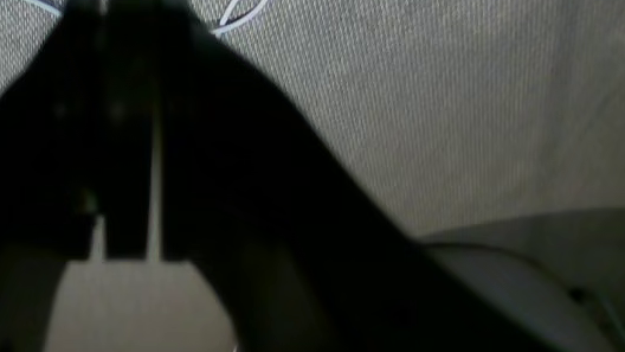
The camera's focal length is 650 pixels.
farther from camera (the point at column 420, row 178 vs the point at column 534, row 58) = the point at column 420, row 178
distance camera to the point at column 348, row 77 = 80.0 cm
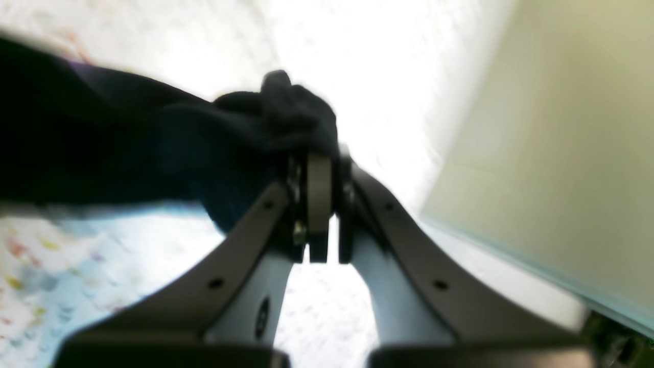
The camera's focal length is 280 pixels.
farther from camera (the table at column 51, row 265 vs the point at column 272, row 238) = the table at column 51, row 265
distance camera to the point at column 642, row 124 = 26.5 cm
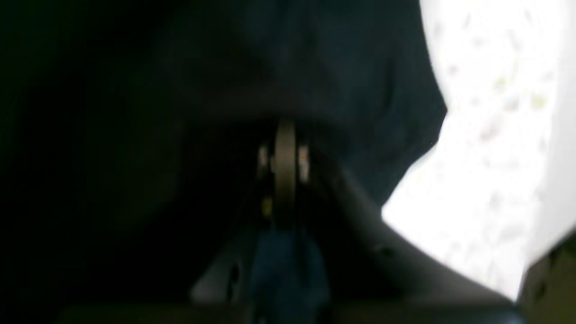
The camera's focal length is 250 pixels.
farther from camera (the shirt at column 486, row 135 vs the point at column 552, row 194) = the point at column 552, row 194
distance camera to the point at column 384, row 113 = 12.3 cm
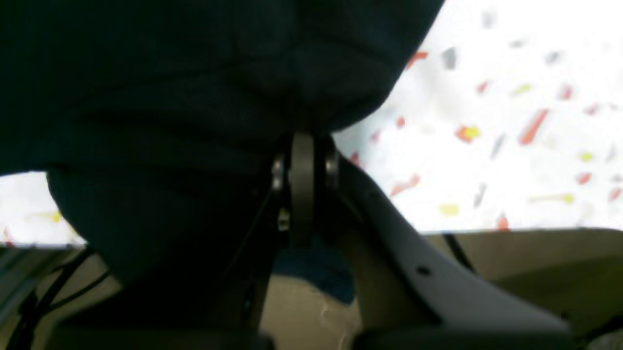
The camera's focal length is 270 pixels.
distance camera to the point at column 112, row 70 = 11.8 cm
